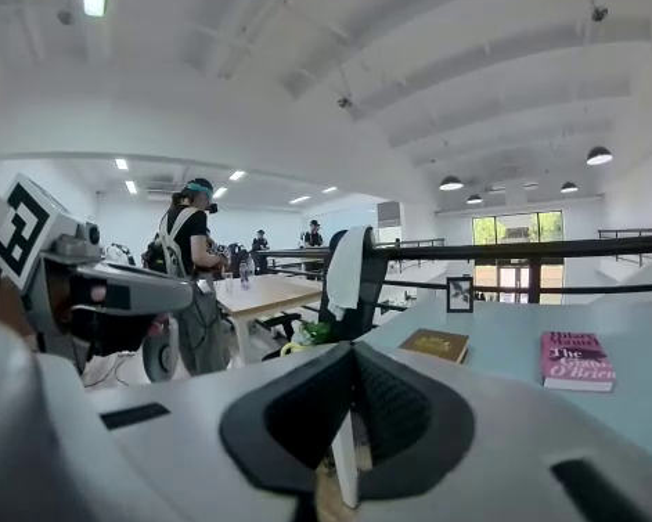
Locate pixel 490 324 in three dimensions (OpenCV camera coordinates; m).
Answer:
(0.577, 0.244, 0.603)

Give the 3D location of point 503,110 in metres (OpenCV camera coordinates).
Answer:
(3.444, -2.950, 2.610)

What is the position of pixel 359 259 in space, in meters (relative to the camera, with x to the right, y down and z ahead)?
(0.184, -0.006, 1.155)

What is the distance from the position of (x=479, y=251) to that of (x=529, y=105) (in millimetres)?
4424

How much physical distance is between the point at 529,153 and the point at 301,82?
5.86 metres

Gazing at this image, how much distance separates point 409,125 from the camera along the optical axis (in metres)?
3.91

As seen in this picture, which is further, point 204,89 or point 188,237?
point 204,89

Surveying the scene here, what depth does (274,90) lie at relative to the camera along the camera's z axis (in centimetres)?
272.5

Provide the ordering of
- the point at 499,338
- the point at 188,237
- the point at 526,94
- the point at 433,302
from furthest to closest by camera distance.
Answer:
the point at 526,94, the point at 188,237, the point at 433,302, the point at 499,338

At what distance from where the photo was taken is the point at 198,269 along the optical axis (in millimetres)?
1192

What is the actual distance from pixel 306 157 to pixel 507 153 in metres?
5.26

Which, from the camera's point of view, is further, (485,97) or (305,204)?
(305,204)

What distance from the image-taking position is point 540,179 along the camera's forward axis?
3886mm

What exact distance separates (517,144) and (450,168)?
2.08 m

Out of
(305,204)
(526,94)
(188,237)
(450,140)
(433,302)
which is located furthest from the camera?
(305,204)

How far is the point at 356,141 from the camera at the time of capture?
405.2 centimetres

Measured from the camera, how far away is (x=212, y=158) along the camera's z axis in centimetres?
242.8

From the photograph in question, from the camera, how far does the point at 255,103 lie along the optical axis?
102.51 inches

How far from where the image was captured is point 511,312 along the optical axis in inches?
25.40

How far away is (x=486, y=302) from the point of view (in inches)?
31.84

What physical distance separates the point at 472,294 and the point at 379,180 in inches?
182.32

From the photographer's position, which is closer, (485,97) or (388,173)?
(485,97)

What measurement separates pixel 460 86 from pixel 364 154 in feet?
7.93
